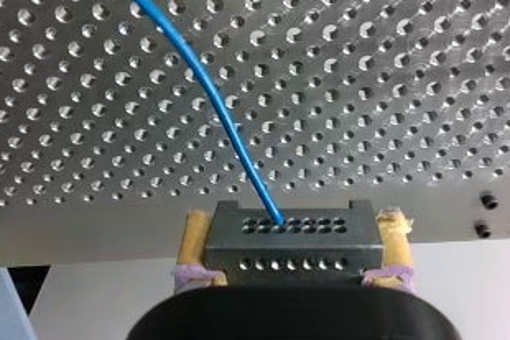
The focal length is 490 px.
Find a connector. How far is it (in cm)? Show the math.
Location: (288, 242)
Edge pixels: (206, 243), (382, 243)
Span in pixels = 382 - 206 = 176 px
Physical span ≈ 3.9 cm
Distance from the camera = focal length × physical span / span in pixels = 490 × 3.9 / 176 = 10.9 cm
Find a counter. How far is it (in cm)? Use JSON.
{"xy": [398, 69], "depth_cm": 28.2}
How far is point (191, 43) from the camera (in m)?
0.27
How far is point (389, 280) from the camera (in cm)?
11.0
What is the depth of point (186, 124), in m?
0.30
